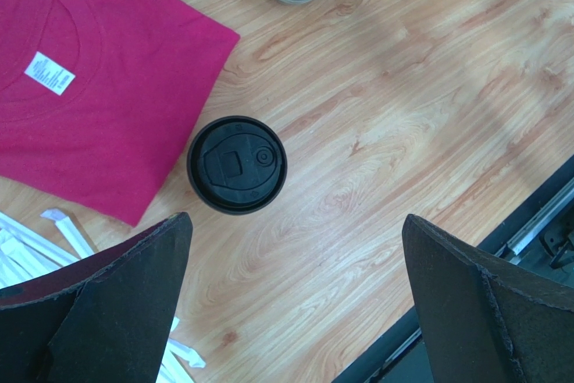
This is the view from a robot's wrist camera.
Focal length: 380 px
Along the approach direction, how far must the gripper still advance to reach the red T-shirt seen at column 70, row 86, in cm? 22.3 cm or so.
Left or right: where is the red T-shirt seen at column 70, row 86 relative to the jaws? Left, I think.
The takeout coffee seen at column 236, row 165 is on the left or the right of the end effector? Confirmed: left.
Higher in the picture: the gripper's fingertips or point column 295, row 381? In the picture, the gripper's fingertips appear higher than point column 295, row 381.
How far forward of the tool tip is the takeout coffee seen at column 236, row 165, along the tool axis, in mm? 135 mm more.
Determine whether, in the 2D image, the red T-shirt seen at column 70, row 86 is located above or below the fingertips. In the 2D image, the red T-shirt seen at column 70, row 86 is above the fingertips.
